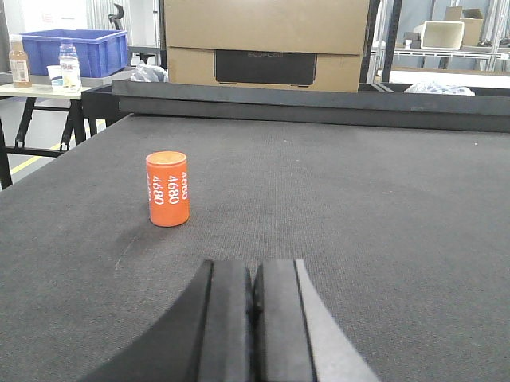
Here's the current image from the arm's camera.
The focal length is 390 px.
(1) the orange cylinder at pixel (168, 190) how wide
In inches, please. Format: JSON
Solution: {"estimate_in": 1.8}
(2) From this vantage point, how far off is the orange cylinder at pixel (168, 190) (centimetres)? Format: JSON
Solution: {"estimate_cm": 44.7}
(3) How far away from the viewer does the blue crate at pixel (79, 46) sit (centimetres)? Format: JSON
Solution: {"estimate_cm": 149.2}
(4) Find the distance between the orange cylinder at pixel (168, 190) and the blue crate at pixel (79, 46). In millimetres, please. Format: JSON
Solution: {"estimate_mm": 1278}
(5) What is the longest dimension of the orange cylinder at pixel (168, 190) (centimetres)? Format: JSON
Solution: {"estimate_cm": 8.9}
